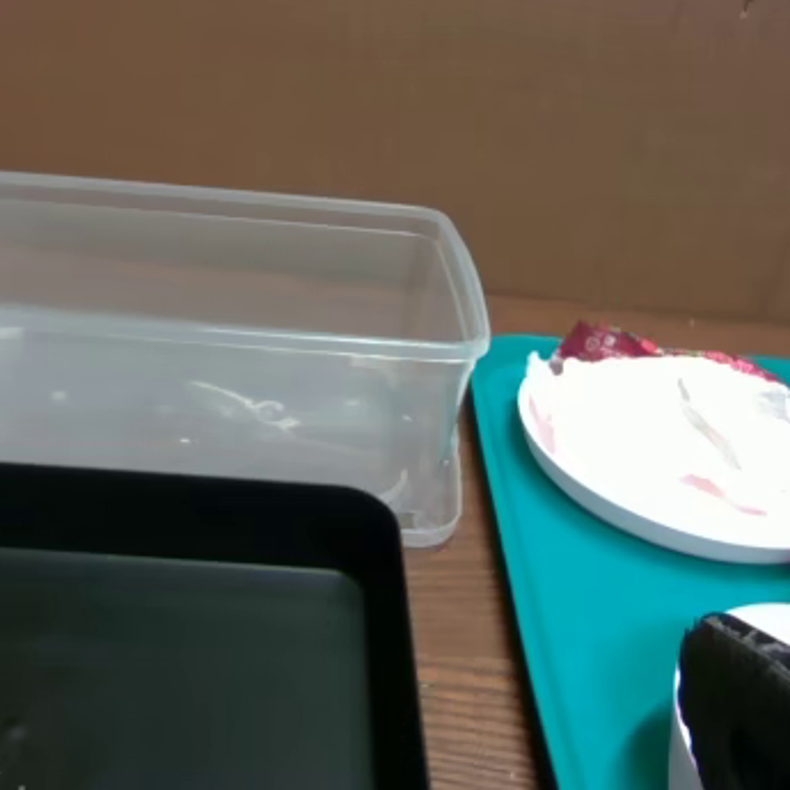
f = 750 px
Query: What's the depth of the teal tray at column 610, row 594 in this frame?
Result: 331 millimetres.
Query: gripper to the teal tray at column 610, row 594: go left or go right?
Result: Right.
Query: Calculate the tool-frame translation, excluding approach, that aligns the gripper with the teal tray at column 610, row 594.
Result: Right 126 millimetres, down 159 millimetres.
